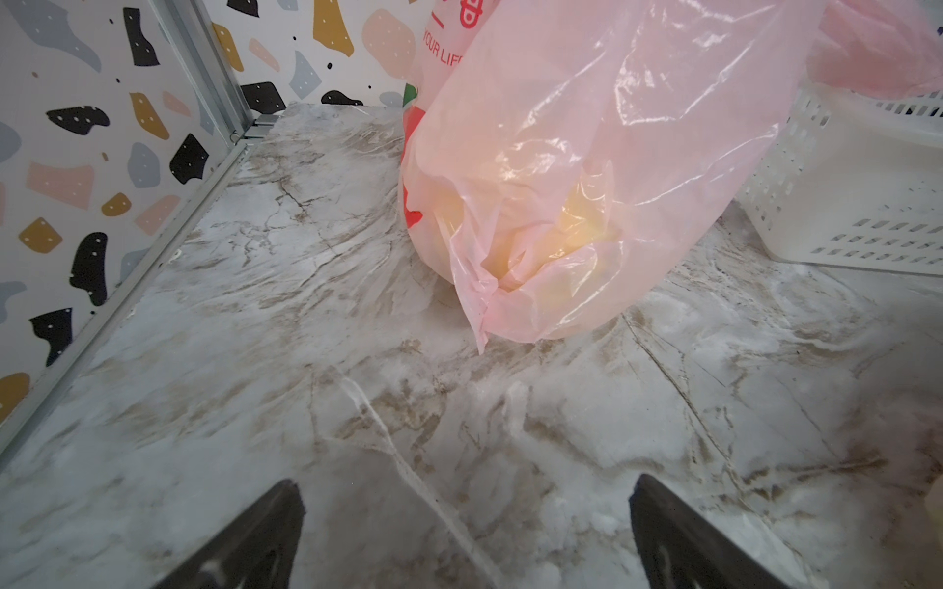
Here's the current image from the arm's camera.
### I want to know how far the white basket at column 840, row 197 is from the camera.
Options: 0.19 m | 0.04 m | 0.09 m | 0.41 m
0.19 m

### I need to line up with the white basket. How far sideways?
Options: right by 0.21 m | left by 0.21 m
right by 0.21 m

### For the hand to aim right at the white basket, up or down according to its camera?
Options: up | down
up

